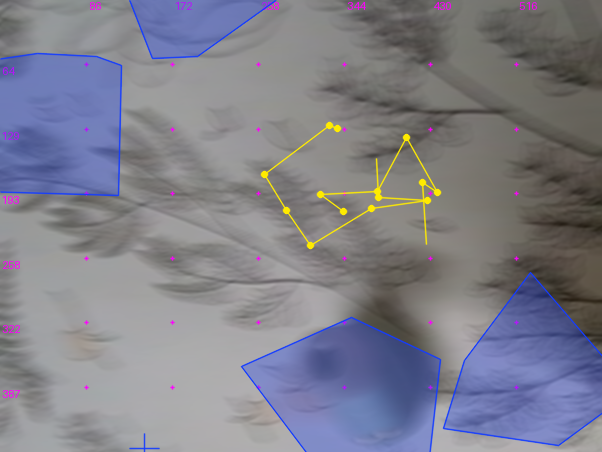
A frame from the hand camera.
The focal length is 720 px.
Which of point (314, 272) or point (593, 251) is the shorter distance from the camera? Point (593, 251)
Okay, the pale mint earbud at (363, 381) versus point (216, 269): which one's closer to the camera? The pale mint earbud at (363, 381)
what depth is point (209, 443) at 15.8 centimeters
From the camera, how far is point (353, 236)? 12.3 centimeters
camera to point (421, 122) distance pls 11.1 centimeters
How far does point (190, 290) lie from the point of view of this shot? 14.7 centimeters
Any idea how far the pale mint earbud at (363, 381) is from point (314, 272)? 2.4 centimeters
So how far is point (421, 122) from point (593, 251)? 3.2 centimeters
